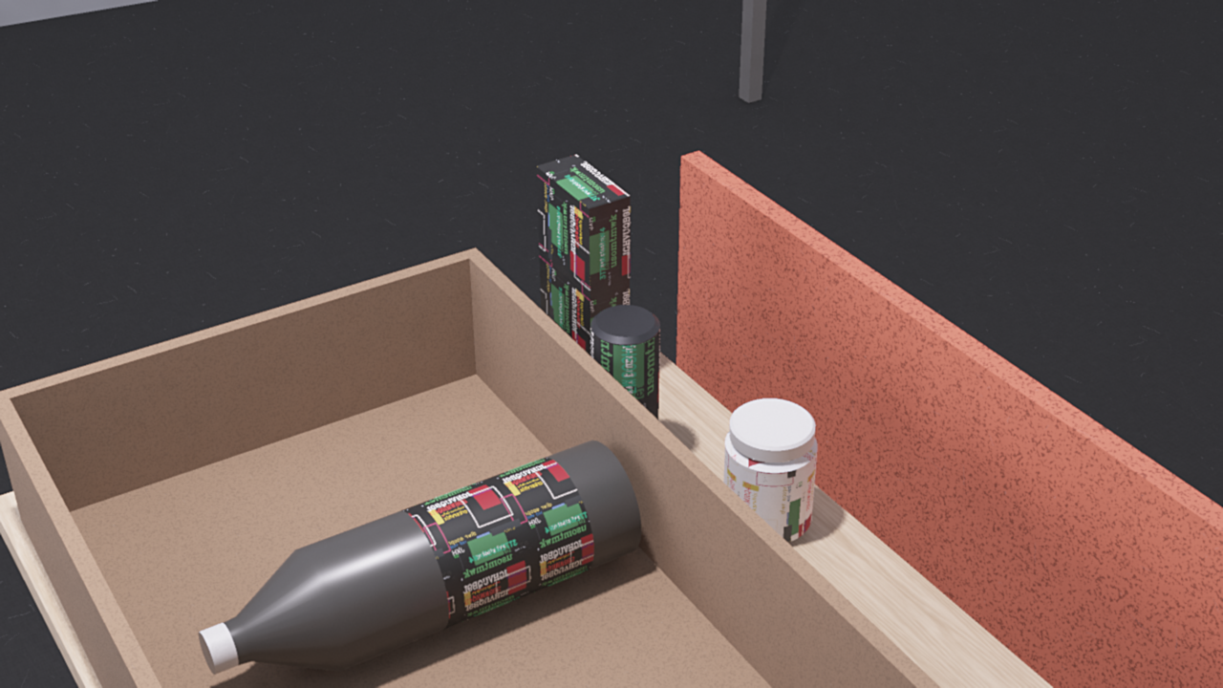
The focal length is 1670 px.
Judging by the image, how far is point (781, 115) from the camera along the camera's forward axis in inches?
131.42

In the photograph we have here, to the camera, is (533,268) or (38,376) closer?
(38,376)

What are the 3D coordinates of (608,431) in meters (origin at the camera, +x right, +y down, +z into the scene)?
(-0.002, 0.065, 1.240)

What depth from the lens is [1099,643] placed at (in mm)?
1247

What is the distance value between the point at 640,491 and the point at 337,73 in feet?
8.067

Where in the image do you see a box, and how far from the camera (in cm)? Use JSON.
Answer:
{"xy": [581, 245], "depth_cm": 133.4}

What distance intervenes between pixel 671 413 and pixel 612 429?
17.4 centimetres

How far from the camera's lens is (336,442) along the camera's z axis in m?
1.361

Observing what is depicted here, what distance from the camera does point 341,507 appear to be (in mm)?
1293

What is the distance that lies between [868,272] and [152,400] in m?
0.582

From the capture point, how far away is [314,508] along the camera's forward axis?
129.2 centimetres

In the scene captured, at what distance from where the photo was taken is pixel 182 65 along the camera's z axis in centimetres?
354.3

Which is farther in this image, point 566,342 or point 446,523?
point 566,342

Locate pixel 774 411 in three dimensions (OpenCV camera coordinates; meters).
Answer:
(0.121, 0.050, 1.240)

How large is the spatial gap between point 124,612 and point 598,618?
1.116ft

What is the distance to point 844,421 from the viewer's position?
1450 mm

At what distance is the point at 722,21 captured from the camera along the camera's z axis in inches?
146.74

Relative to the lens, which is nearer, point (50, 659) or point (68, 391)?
point (68, 391)

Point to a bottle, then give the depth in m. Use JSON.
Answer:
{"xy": [435, 565], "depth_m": 1.127}
